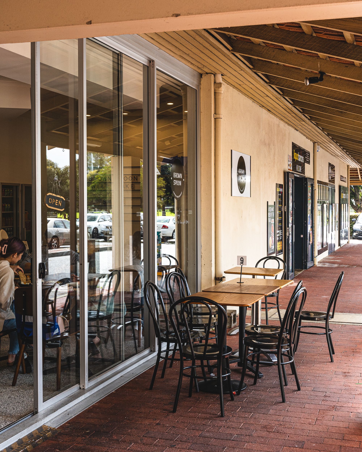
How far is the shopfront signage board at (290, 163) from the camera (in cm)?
1128.9
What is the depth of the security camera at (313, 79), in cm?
609.4
